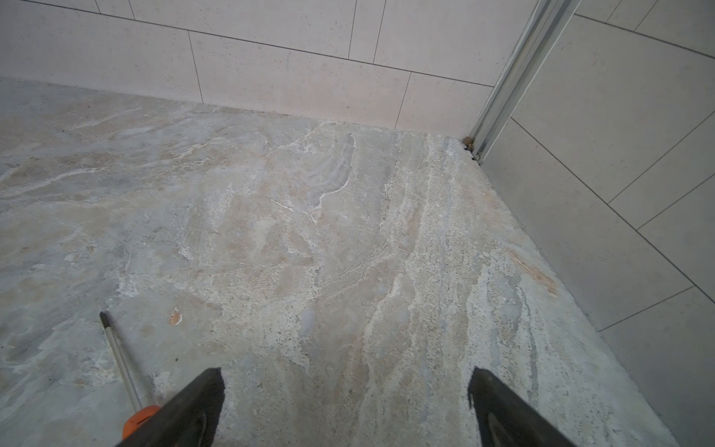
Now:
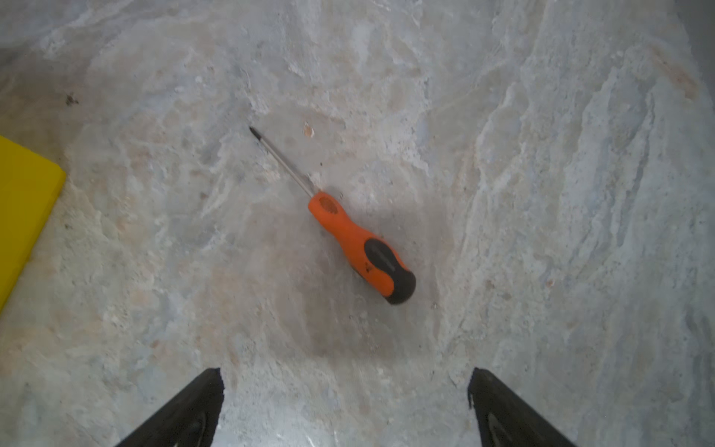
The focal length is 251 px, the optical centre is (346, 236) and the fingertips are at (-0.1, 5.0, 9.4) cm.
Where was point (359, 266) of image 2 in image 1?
out of view
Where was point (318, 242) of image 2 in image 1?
out of view
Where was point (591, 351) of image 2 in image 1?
out of view
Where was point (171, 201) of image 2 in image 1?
out of view
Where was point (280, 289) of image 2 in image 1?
out of view
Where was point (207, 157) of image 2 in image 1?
[22, 350]
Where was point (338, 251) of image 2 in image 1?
out of view
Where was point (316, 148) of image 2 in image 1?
[178, 338]
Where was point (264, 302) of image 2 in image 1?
out of view
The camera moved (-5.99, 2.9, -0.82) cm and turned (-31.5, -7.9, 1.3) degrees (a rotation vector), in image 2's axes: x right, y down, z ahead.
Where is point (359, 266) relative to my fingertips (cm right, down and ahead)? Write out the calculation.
In image 1: out of view, so can't triangulate
Depth: about 15.0 cm
Right of the camera = (x - centre x) * depth / focal length = (359 - 346) * 15.0 / 251 = 0.8 cm
Down from the camera = (y - centre y) * depth / focal length = (266 - 236) * 15.0 / 251 = 1.8 cm
From the fingertips = (right, down, depth) - fingertips = (0.8, 1.8, 15.0) - (-0.1, 5.0, 9.4) = (0.9, -3.2, 5.6) cm
Between the fingers? no
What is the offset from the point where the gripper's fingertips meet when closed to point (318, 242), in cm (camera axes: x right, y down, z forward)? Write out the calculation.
In image 1: out of view, so can't triangulate
Depth: about 17.2 cm
Right of the camera = (x - centre x) * depth / focal length = (318 - 346) * 17.2 / 251 = -1.9 cm
Down from the camera = (y - centre y) * depth / focal length = (242 - 236) * 17.2 / 251 = 0.4 cm
From the fingertips = (right, down, depth) - fingertips = (-1.9, 0.4, 17.2) - (-0.1, 5.0, 9.4) = (-1.8, -4.6, 7.8) cm
Between the fingers? no
